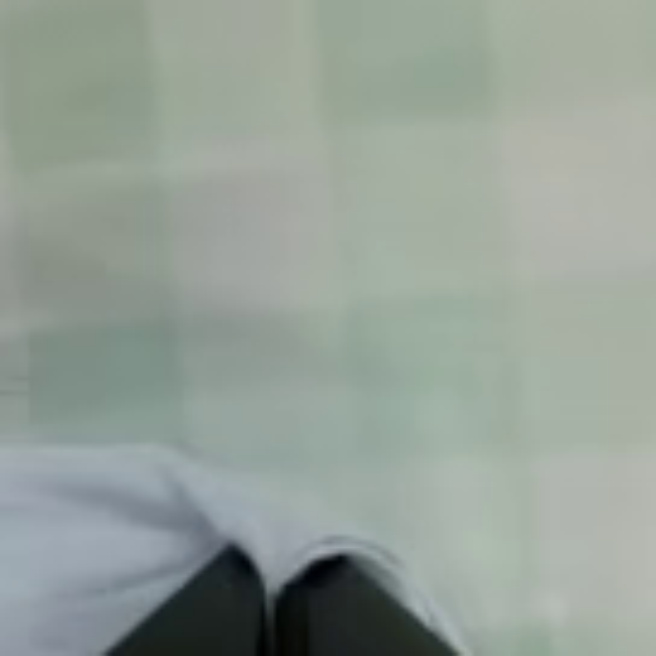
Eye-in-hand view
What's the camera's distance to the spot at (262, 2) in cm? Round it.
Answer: about 26 centimetres
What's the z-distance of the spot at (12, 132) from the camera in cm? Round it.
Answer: about 27 centimetres
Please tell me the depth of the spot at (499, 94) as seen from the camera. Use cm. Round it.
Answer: about 26 centimetres
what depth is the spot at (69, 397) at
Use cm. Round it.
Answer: about 27 centimetres
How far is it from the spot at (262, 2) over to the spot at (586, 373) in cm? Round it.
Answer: about 12 centimetres
